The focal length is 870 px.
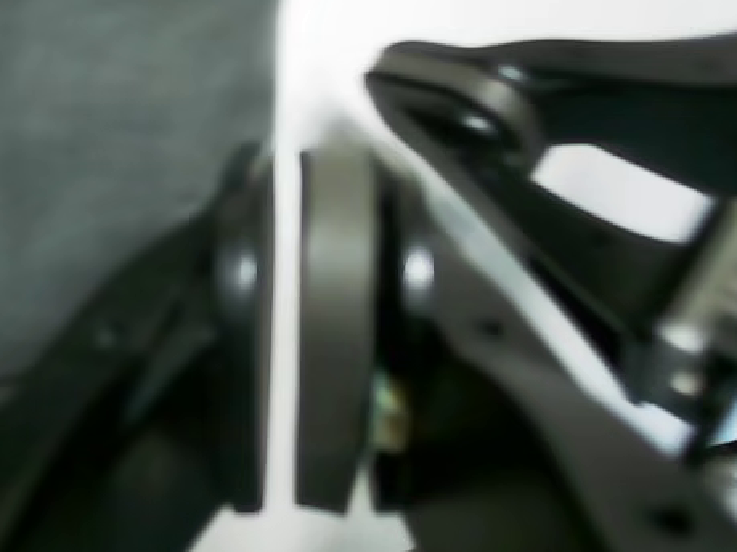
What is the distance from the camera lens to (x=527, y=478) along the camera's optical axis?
7.4 centimetres

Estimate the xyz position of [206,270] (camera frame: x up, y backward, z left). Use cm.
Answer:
(0.1, -9.6, 1.8)

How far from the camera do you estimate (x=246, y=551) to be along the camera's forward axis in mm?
244

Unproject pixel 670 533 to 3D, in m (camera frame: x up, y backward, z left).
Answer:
(-0.018, -0.064, -0.021)

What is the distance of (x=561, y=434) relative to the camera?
7.2 centimetres

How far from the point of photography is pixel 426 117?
0.598 feet

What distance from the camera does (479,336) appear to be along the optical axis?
87mm

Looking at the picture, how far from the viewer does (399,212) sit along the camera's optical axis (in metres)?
0.101

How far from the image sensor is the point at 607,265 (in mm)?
172

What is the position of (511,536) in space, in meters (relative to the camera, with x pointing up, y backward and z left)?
(-0.022, -0.076, -0.012)

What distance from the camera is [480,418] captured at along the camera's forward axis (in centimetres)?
8.3

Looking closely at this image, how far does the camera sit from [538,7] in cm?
24.8
